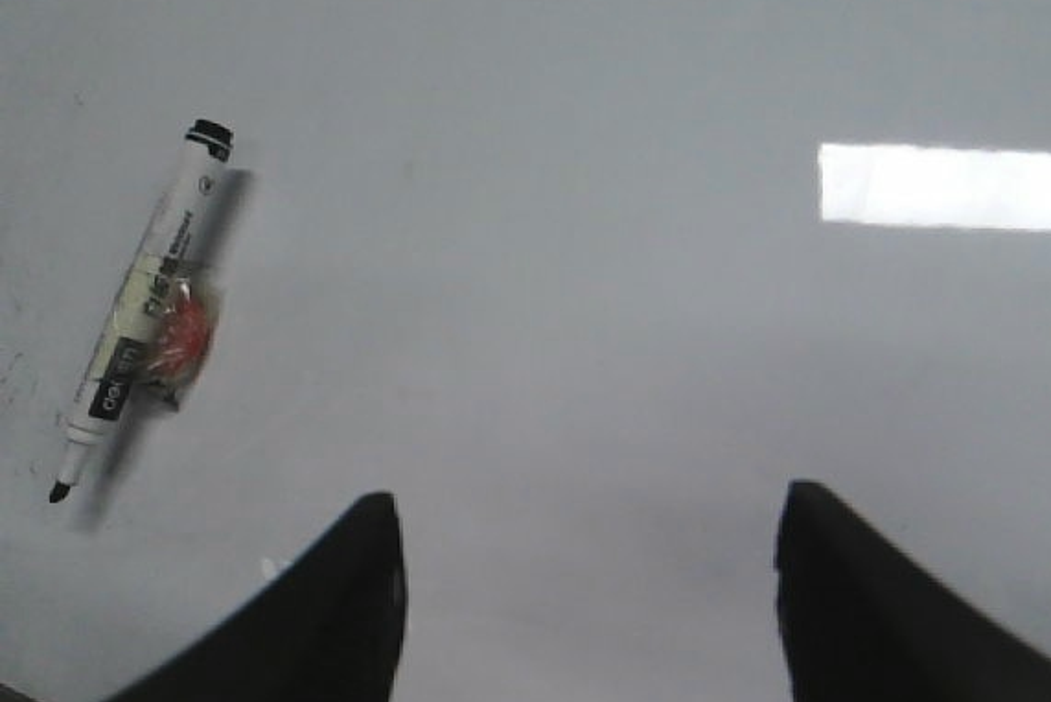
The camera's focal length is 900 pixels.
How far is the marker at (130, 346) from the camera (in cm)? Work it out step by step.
Physical size ≈ 15.0 cm
Endpoints: (67, 494), (225, 129)
Size in pixels = √((225 − 67)² + (494 − 129)²) = 398 px
Depth = focal length × physical size ÷ size in pixels = 900 × 15.0 ÷ 398 = 33.9 cm
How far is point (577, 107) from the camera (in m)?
0.32
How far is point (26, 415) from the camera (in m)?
0.36
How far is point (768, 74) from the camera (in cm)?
29.3
